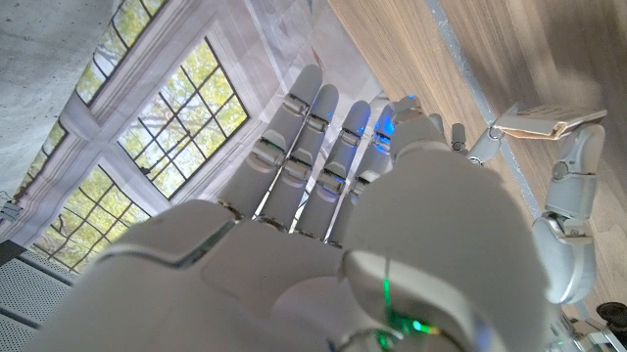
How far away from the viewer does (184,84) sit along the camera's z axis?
459mm

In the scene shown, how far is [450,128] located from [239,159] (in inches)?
17.43

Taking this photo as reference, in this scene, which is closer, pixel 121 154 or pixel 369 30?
pixel 369 30

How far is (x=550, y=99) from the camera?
0.216 meters

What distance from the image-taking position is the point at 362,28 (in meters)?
0.405

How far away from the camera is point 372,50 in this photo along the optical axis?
1.412ft

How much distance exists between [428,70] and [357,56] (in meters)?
0.202

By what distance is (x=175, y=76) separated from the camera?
1.488 ft

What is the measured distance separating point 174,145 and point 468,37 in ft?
1.817

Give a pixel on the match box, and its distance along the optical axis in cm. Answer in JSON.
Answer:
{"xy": [549, 121], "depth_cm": 14.6}

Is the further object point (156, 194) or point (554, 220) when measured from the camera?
point (156, 194)

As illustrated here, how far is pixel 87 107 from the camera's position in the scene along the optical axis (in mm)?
468

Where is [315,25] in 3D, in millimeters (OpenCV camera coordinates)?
(-4, -304, 454)

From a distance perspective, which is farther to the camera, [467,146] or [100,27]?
[100,27]

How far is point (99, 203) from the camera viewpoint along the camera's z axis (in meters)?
0.525

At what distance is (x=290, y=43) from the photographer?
1.487 feet

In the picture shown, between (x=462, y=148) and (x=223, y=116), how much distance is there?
45.1 centimetres

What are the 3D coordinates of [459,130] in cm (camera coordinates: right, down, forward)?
(17.3, -6.0, 26.6)
